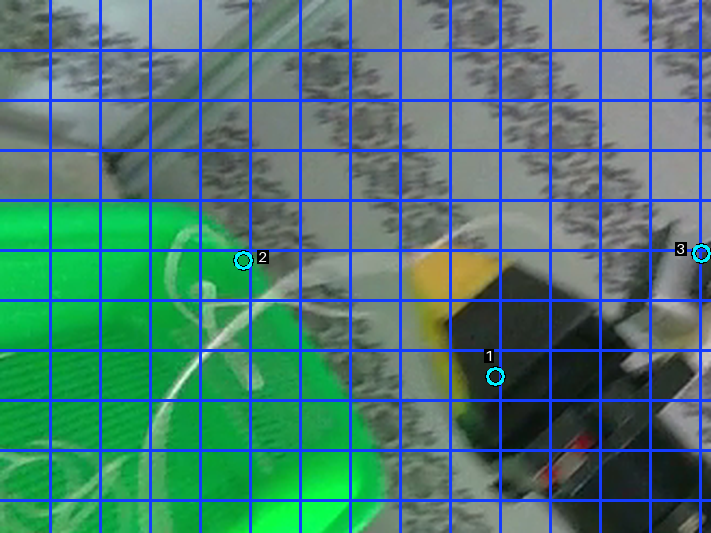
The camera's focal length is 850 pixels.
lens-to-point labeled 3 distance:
31.9cm
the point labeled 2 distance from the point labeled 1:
40.6cm
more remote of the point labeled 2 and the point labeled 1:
the point labeled 2
